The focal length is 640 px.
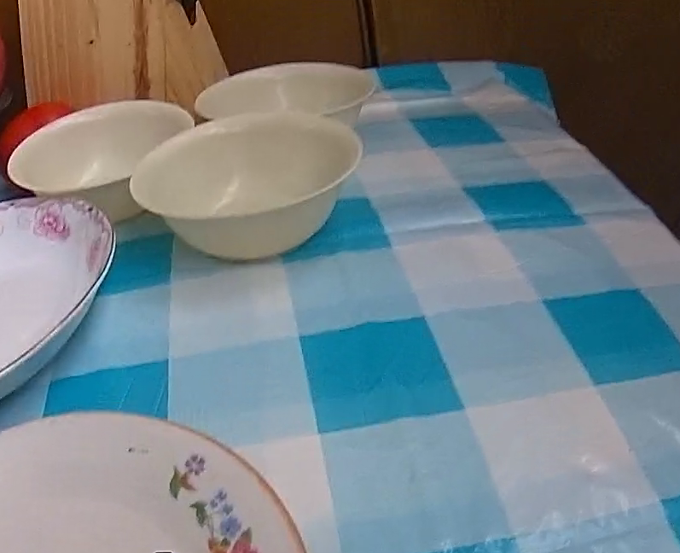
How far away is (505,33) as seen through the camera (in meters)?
0.545

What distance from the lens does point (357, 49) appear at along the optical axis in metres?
0.541

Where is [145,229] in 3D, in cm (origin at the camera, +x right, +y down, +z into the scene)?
(-11.2, -3.0, 36.1)

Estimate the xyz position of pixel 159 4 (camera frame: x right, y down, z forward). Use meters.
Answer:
(-0.114, -0.192, 0.398)

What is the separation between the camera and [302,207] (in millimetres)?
291

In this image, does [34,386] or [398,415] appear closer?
[398,415]

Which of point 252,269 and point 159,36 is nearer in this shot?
point 252,269

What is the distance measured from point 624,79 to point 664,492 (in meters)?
0.511

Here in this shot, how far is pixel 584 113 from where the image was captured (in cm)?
60.3

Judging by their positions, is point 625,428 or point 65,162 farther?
point 65,162

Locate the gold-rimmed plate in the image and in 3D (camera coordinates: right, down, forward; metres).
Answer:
[43, 539], at (-0.100, 0.086, 0.185)

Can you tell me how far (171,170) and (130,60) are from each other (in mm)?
139

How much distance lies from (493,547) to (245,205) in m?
0.234

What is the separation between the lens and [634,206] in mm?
354

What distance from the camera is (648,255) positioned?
311 mm

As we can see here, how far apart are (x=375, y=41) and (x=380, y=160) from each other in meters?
0.183

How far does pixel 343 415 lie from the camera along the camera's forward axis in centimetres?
23.3

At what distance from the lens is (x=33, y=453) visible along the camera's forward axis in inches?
8.18
